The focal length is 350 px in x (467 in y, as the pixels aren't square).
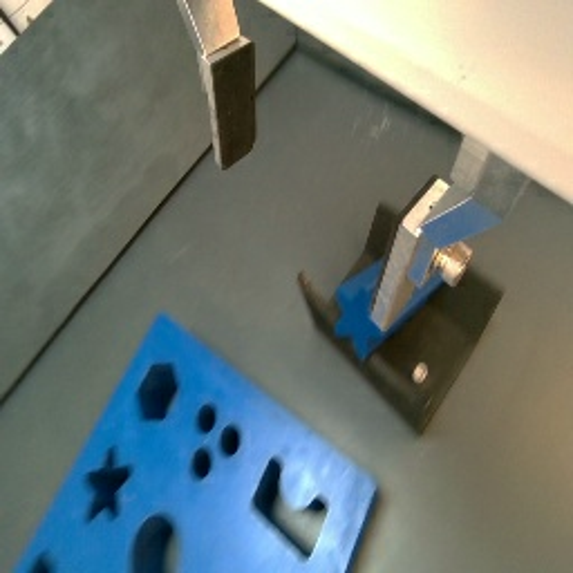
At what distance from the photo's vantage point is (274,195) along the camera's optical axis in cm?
42.2

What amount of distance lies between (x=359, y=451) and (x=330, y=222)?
0.598 ft

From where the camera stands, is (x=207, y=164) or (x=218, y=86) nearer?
(x=218, y=86)

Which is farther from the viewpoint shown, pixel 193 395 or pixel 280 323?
pixel 280 323

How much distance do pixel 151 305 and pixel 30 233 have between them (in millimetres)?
160

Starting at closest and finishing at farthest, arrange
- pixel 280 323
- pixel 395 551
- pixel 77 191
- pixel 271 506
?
pixel 395 551
pixel 271 506
pixel 280 323
pixel 77 191

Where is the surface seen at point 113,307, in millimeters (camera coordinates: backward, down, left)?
(-430, 17, 206)

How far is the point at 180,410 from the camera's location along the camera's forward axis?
298 millimetres

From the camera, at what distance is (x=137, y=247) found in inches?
17.95

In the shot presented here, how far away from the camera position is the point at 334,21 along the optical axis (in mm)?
81

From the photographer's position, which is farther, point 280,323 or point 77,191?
point 77,191

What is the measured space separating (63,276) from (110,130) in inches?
5.84

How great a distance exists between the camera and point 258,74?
1.598ft

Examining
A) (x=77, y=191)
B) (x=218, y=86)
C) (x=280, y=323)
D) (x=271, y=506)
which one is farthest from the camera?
(x=77, y=191)

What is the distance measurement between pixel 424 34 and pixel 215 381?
10.32 inches

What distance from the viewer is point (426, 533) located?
26.0cm

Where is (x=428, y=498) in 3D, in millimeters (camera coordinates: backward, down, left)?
(-268, 121, -115)

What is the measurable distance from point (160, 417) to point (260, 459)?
0.12 metres

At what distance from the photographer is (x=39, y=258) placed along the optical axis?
422 millimetres

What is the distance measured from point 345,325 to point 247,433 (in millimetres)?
100

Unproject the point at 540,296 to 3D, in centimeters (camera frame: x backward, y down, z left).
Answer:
(-29.7, 0.5, -22.3)

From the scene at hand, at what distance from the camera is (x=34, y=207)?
41.6 cm

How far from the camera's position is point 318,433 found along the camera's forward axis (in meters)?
0.31
